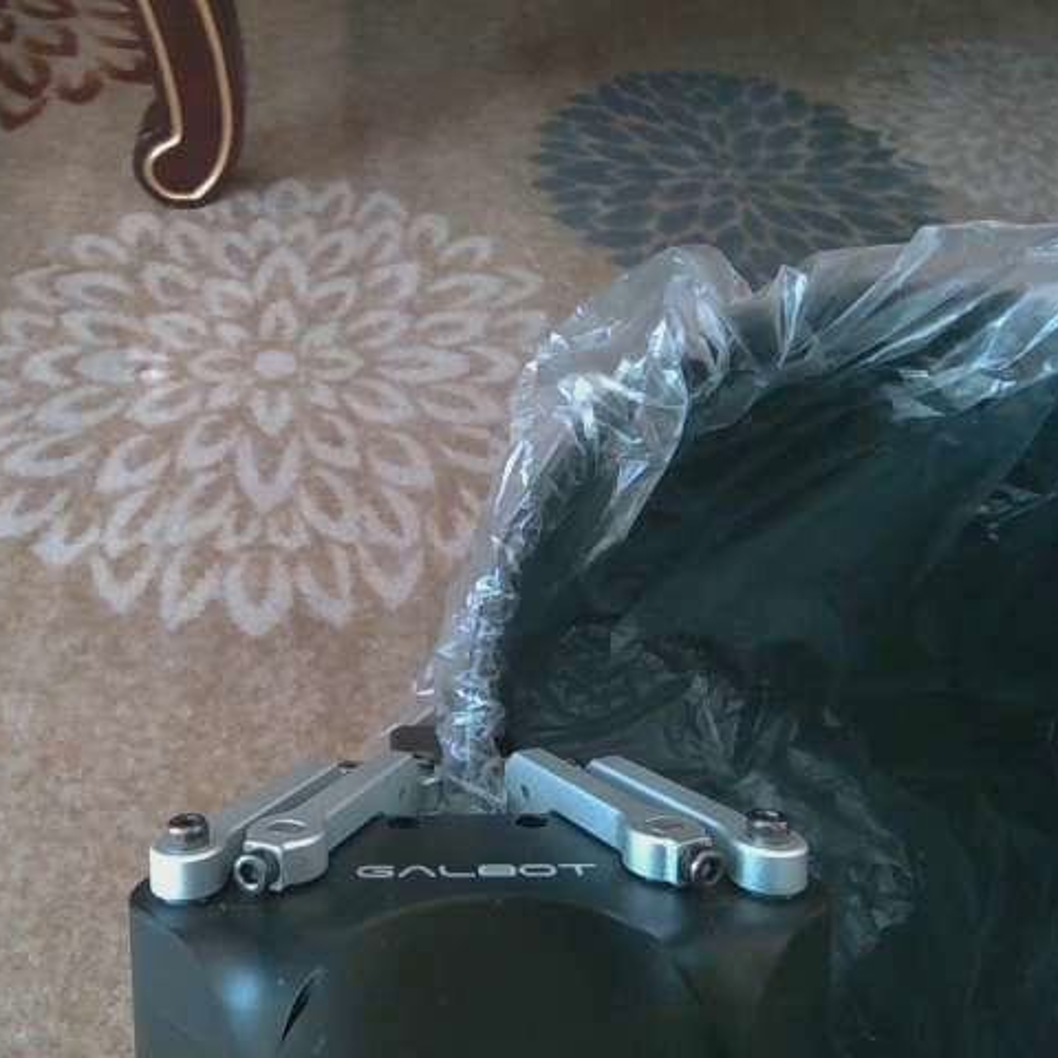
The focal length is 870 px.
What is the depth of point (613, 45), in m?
0.922
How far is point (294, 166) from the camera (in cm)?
77.4
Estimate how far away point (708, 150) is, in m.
0.820
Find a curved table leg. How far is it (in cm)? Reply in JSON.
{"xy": [190, 100], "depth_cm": 66.3}
